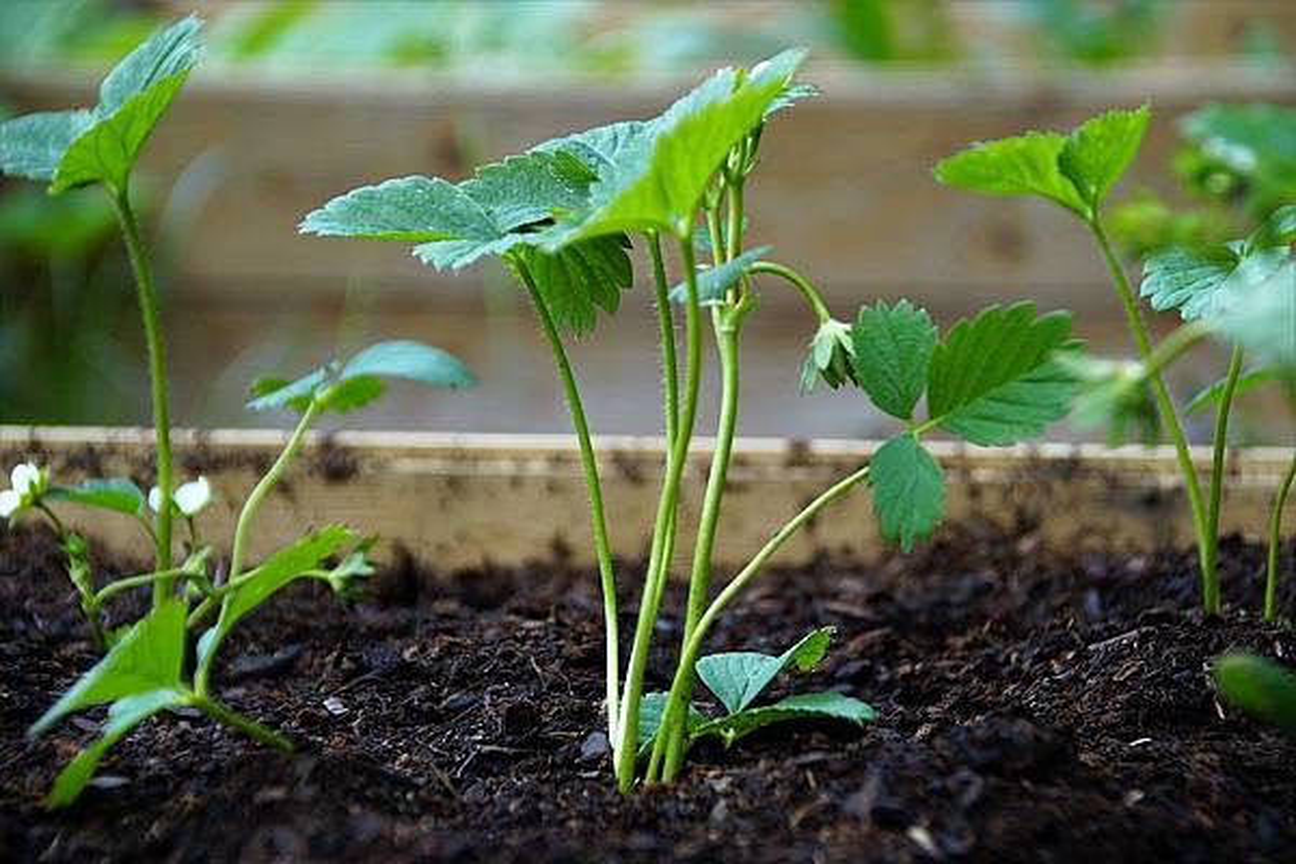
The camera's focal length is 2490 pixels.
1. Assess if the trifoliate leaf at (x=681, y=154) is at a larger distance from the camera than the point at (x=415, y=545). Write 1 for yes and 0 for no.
0
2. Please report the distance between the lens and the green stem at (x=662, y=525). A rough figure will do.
58 cm
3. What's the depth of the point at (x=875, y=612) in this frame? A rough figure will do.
74 cm
